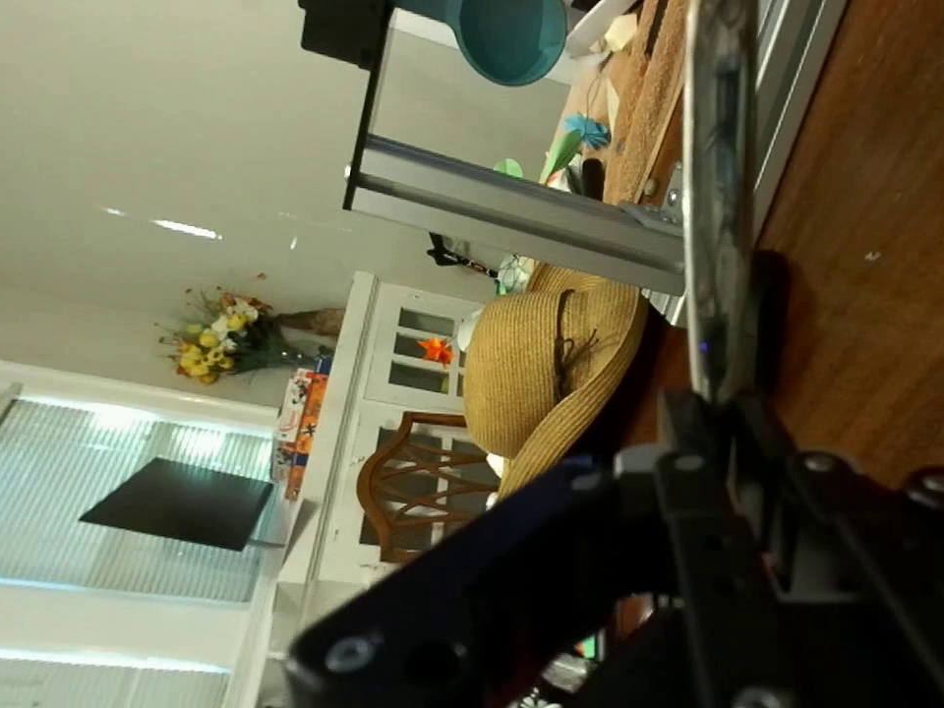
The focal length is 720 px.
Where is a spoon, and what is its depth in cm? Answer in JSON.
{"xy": [720, 226], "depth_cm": 14.3}
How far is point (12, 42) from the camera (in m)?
1.72
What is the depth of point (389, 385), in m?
2.10
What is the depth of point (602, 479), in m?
0.12
